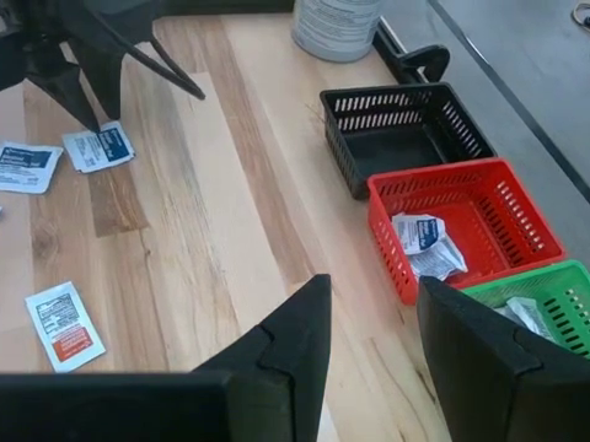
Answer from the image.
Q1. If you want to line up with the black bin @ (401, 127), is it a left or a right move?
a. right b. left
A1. a.

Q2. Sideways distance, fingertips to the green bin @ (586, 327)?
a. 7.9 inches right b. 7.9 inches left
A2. a.

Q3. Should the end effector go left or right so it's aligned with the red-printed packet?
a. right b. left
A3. b.

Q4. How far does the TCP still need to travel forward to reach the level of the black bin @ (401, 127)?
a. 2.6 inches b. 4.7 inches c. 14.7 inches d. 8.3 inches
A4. c.

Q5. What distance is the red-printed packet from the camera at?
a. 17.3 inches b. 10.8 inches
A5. b.

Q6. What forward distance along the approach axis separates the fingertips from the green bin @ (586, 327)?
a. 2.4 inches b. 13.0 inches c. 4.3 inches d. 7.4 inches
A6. d.

